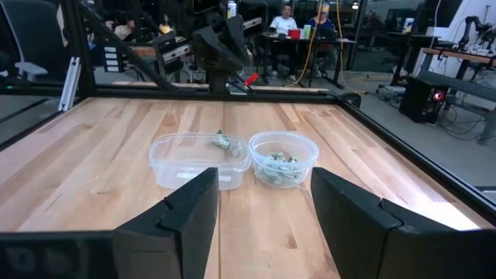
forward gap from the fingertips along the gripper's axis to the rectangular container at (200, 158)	29.9 cm
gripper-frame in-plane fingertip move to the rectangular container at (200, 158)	8.9 cm left, 12.8 cm down
